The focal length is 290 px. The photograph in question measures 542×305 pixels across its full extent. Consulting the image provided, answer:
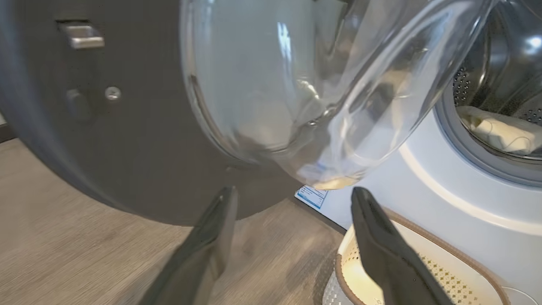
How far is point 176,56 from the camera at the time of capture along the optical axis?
0.163m

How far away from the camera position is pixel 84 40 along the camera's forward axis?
0.417ft

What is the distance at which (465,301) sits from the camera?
1.651 ft

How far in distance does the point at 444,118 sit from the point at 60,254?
70.7cm

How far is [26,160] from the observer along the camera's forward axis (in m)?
0.700

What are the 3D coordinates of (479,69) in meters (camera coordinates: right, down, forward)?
(0.497, -0.199, 0.653)

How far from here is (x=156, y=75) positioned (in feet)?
0.526

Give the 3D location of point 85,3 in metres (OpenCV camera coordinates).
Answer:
(-0.074, -0.059, 0.120)

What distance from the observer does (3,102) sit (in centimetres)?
13.5

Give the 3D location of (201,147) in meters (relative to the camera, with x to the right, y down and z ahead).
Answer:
(-0.049, -0.004, 0.216)

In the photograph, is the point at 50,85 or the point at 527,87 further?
the point at 527,87

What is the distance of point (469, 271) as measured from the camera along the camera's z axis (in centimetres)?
49.2

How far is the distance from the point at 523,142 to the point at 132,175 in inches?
22.19

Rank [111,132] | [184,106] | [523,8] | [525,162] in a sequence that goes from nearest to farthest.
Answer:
1. [111,132]
2. [184,106]
3. [525,162]
4. [523,8]

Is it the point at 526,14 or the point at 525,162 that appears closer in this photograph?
the point at 525,162

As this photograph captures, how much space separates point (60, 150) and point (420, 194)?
0.521 m

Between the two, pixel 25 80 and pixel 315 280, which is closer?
pixel 25 80

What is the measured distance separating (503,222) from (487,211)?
29 millimetres

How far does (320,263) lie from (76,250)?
467 mm

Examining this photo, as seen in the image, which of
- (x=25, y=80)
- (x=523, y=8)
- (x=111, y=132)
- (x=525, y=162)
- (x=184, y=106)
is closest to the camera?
(x=25, y=80)

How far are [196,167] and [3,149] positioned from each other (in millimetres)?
741

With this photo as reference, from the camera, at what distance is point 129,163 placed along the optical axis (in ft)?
0.590

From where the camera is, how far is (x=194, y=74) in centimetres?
17.6
